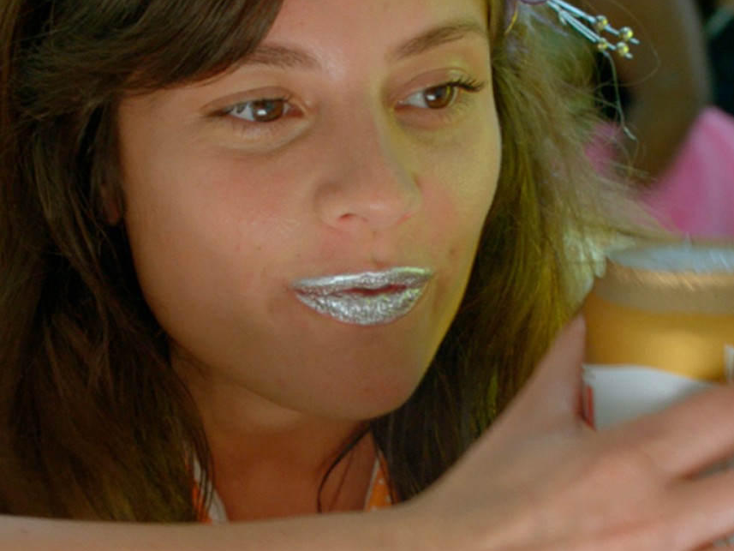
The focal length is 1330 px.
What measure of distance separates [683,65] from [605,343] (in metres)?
2.06

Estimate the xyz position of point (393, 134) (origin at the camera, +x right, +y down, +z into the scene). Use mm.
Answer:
(18, -94, 902)

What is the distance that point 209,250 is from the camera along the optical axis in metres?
0.91

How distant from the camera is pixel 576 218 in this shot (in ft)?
4.11

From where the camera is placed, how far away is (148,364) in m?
1.05

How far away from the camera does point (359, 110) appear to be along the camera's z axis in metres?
0.89

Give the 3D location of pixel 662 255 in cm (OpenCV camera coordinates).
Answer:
(12, -1, 53)

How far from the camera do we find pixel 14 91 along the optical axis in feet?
3.41

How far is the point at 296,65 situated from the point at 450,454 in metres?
0.38

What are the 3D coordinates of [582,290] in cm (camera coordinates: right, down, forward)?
(19, 1, 119)

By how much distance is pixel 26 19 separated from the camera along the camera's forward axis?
3.40ft

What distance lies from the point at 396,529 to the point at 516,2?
71cm

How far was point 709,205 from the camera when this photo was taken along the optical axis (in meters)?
2.63

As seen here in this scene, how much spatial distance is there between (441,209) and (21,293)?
1.09 feet

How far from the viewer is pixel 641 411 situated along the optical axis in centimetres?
52

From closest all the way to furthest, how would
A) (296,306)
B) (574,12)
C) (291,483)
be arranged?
1. (296,306)
2. (291,483)
3. (574,12)

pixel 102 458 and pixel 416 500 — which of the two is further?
pixel 102 458

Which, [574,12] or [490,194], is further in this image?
[574,12]

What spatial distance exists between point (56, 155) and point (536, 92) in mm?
465

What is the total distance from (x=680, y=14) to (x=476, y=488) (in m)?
2.12

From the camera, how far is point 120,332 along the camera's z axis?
1.06 meters

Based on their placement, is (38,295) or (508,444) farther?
(38,295)

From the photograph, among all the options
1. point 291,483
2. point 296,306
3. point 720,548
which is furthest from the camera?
point 291,483
